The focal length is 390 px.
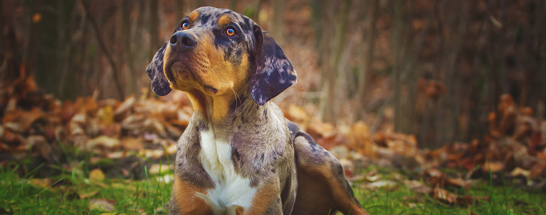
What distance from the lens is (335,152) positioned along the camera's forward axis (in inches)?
214

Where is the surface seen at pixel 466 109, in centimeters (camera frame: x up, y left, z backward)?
(-5, -381, -775)

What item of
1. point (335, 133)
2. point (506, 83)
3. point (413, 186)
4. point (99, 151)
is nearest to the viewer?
point (413, 186)

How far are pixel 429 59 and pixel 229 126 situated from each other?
11.1 m

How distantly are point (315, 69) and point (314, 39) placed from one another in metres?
1.97

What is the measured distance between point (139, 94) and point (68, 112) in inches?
93.0

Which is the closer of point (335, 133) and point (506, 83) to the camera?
point (335, 133)

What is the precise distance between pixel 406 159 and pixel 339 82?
11.8 feet

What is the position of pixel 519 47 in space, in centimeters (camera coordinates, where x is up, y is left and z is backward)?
(121, -497, -795)

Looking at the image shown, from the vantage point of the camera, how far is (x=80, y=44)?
712 cm

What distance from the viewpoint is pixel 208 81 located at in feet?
6.81

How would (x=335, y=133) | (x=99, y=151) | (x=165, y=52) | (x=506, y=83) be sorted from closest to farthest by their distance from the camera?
(x=165, y=52) < (x=99, y=151) < (x=335, y=133) < (x=506, y=83)

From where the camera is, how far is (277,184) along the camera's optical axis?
2.26 m

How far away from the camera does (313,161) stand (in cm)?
266

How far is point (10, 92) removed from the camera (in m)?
5.20

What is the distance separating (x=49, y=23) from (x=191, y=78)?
6.29 m

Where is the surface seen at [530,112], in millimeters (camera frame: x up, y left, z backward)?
(-66, -3698, -5664)

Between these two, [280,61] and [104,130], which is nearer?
[280,61]

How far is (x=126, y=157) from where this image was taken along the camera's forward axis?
448cm

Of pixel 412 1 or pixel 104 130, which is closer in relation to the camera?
pixel 104 130

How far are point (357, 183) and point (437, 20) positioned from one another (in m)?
4.34

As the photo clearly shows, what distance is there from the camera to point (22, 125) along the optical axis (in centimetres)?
470

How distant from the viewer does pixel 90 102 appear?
5.46m
